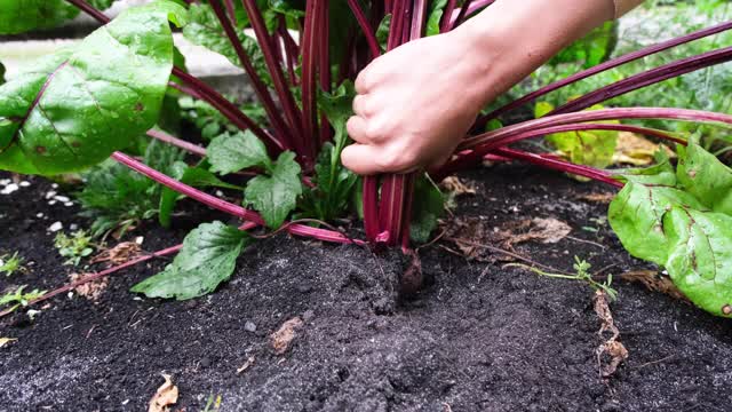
Query: What is the depth value of the plant debris at (612, 341)? Use cm.
Result: Close to 39 cm.
Query: Determine the distance from the plant debris at (612, 341) to the large green leaf at (198, 263). Use cm.
Result: Straight line: 23 cm.
Query: Check whether the distance from the camera to the large green leaf at (198, 263) exceeds 80 cm.
Result: No.
Query: Compare the depth of the magenta stalk at (222, 203) and point (114, 68). Which is farther?
Result: That would be the magenta stalk at (222, 203).
